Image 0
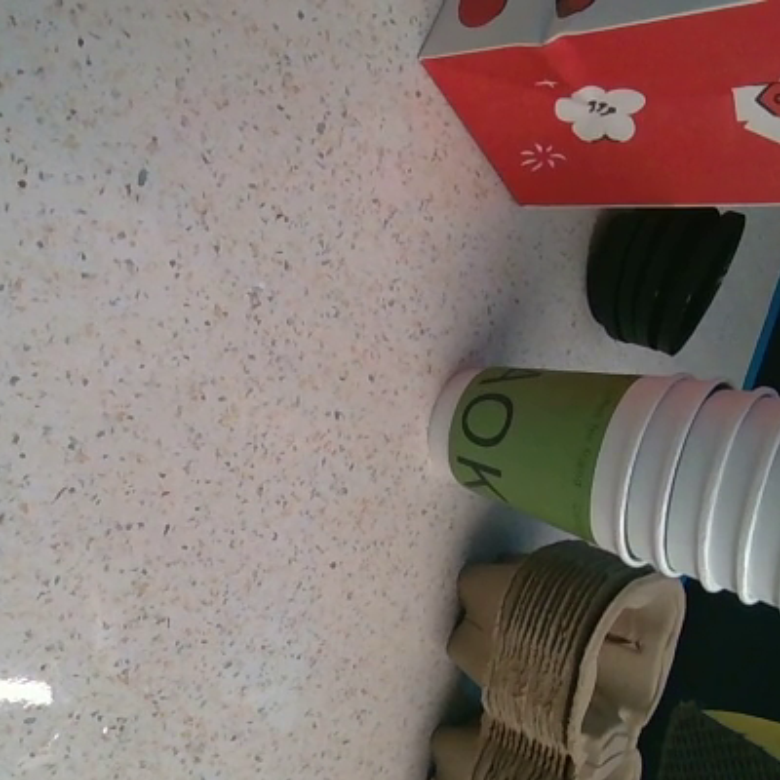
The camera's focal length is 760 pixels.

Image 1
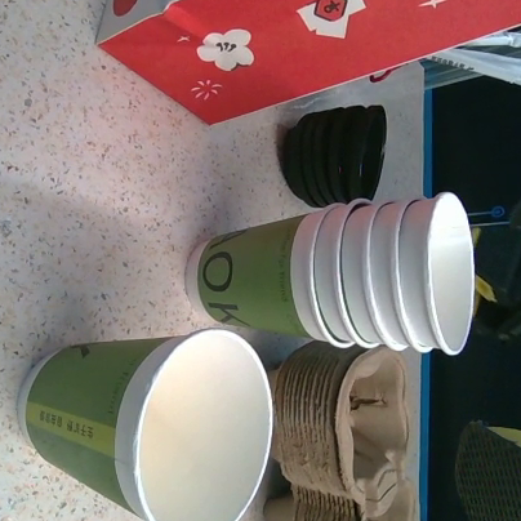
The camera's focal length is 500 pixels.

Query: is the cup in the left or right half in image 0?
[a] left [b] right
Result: b
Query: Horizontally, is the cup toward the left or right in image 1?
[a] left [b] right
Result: a
